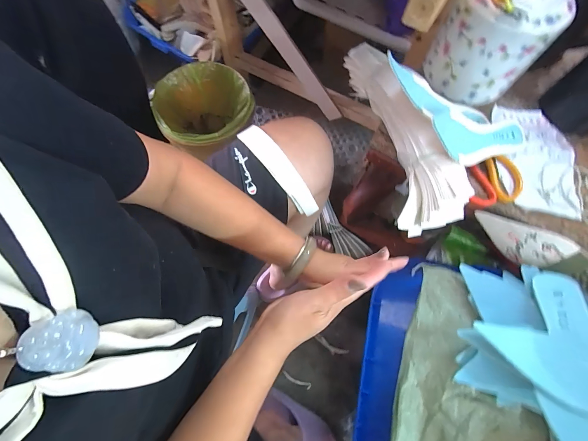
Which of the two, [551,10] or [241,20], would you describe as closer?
[551,10]

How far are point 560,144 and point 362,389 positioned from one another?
58.7cm

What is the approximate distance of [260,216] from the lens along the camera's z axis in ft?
1.209

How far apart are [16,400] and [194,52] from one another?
1.065 meters

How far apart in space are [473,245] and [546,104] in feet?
1.305

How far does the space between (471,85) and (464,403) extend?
1.637 feet

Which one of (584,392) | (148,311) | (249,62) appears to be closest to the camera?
(148,311)

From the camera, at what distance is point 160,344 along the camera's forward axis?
0.203 metres

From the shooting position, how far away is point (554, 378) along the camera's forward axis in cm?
32.4

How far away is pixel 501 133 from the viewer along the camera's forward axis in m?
0.435

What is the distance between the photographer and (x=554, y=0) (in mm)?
361

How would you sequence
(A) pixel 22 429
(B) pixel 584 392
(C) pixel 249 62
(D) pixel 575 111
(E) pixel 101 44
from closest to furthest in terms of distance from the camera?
(A) pixel 22 429 < (B) pixel 584 392 < (D) pixel 575 111 < (E) pixel 101 44 < (C) pixel 249 62

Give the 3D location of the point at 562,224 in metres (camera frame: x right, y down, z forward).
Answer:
(0.430, 0.006, 0.432)

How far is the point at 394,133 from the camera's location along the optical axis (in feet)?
1.511

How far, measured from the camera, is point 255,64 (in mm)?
899

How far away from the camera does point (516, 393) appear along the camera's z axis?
14.55 inches

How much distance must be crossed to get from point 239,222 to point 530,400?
462 mm

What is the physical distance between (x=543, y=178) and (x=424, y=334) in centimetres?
33.3

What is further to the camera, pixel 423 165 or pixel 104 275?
pixel 423 165

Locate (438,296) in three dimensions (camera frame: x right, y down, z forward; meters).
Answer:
(0.247, 0.130, 0.462)

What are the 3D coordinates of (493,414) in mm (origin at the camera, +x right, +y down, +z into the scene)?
(283, 275, 383)

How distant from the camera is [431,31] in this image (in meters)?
0.532

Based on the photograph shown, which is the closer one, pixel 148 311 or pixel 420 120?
pixel 148 311
